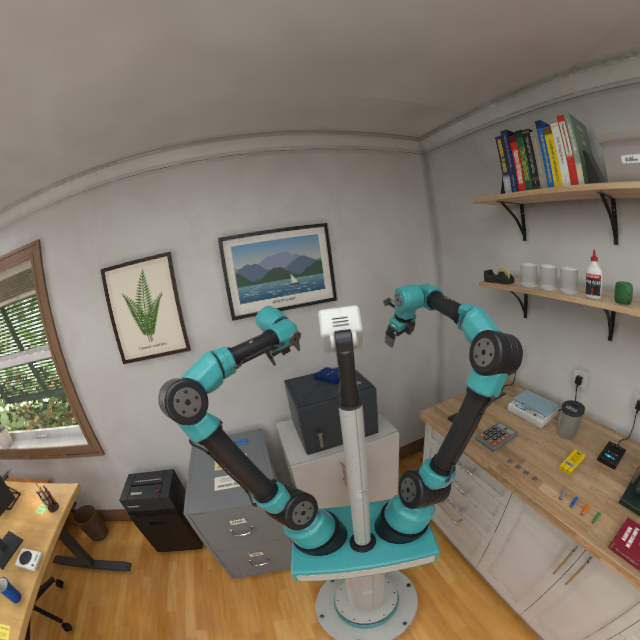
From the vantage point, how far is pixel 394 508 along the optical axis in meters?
0.741

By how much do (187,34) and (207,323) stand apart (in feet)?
4.467

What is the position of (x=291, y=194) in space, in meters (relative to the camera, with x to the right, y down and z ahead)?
(-0.160, -0.706, 1.500)

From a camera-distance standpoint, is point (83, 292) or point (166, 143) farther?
point (83, 292)

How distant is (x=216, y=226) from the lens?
55.84 inches

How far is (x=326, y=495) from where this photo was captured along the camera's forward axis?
1.415m

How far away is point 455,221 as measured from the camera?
62.92 inches

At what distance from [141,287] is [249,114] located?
3.449 ft

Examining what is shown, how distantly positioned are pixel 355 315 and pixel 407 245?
136.2 cm

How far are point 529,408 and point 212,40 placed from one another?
6.116ft

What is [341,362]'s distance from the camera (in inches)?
21.99

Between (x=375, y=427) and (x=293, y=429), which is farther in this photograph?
(x=293, y=429)

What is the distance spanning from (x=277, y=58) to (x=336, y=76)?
273 mm

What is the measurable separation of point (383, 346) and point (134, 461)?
1902 mm

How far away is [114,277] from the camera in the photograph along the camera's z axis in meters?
1.284

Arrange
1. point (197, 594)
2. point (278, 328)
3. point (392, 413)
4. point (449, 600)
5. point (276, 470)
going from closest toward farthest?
1. point (278, 328)
2. point (449, 600)
3. point (197, 594)
4. point (276, 470)
5. point (392, 413)

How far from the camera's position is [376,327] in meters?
1.821

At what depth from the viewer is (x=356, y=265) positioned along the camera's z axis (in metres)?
1.697

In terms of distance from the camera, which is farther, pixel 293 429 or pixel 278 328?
pixel 293 429

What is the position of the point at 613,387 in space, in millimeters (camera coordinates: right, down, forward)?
(1273, 293, 745)

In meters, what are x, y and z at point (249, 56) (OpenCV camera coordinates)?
(-0.232, -0.866, 0.637)

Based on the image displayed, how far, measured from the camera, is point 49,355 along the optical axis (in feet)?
4.326

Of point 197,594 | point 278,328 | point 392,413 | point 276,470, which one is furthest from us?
point 392,413
